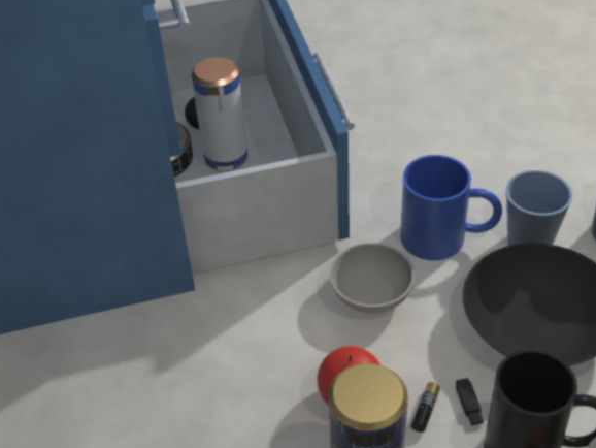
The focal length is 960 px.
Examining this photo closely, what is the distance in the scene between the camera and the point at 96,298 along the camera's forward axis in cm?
101.1

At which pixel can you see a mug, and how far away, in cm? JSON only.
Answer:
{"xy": [532, 433], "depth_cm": 80.2}

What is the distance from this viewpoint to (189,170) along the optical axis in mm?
1158

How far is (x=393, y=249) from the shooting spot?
102.5 cm

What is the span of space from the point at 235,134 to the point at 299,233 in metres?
0.153

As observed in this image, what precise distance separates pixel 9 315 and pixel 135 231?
0.541 feet

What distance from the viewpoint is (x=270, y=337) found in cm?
99.2

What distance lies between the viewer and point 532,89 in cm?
125.9

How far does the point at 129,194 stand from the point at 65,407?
0.717 feet

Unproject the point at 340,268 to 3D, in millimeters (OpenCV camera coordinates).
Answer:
(46, 48, 1026)

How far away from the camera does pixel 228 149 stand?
1.125 m

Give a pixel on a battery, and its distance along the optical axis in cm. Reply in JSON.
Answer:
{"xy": [425, 407], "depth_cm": 90.7}

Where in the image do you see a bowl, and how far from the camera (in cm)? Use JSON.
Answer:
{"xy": [543, 301], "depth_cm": 100.3}

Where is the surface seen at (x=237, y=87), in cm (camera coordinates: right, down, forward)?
(-6.8, -15.3, 108.0)

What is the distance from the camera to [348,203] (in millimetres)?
1031

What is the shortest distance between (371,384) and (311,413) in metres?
0.144

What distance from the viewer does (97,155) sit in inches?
34.69
